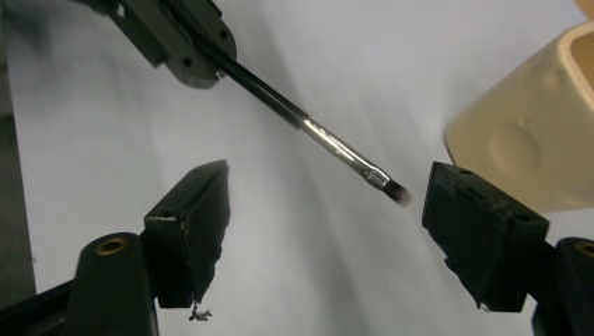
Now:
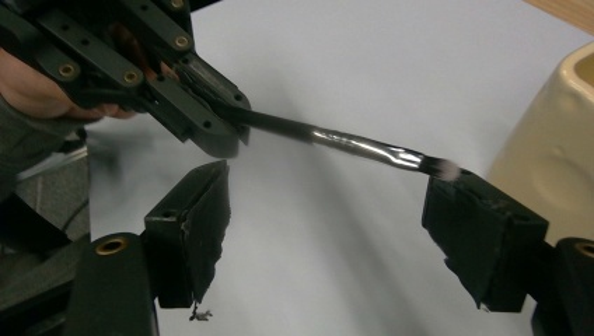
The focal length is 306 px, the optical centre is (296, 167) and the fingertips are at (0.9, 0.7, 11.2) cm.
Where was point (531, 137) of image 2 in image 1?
[503, 104]
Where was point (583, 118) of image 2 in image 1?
[560, 95]
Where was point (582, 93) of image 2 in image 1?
[568, 71]
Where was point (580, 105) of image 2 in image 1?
[563, 82]
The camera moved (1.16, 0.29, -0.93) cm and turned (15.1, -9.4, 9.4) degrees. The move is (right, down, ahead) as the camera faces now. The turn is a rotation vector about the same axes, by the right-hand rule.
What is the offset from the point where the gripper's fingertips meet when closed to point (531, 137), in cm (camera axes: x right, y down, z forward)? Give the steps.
Match in image 1: (503, 104)
Lens distortion: small
Corrected for the turn = (503, 104) rotated by (-15.1, 9.4, -9.4) degrees = (568, 142)
Disparity in x = 568 - 531 = 37 px
Pixels from centre = 568 - 296 = 272 px
Depth = (focal length · move right - pixels from centre · move ahead) / disparity = (306 · 1.16 - 272 · (-0.93)) / 37 = (354.96 - (-252.96)) / 37 = 607.92 / 37 = 16.4 cm
Right of the camera ≈ 12.8 cm
Down from the camera ≈ -1.6 cm
From the fingertips = (right, down, depth) - fingertips = (12.8, -1.6, 16.4) - (0.9, 0.7, 11.2) = (11.9, -2.3, 5.2) cm
Is that point where the fingertips would close? no
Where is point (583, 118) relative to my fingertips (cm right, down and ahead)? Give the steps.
Match in image 1: (560, 95)
Lens distortion: small
Corrected for the turn = (560, 95) rotated by (-15.1, 9.4, -9.4) degrees = (634, 120)
Disparity in x = 634 - 583 = 51 px
Pixels from centre = 634 - 296 = 338 px
Depth = (focal length · move right - pixels from centre · move ahead) / disparity = (306 · 1.16 - 338 · (-0.93)) / 51 = (354.96 - (-314.34)) / 51 = 669.3 / 51 = 13.1 cm
Right of the camera = (x - centre x) · depth / focal length = (583 - 296) · 13.1 / 306 = 12.3 cm
Down from the camera = (y - centre y) · depth / focal length = (118 - 167) · 13.1 / 306 = -2.1 cm
From the fingertips = (right, down, depth) - fingertips = (12.3, -2.1, 13.1) - (0.9, 0.7, 11.2) = (11.4, -2.8, 1.9) cm
Is that point where the fingertips would close? no
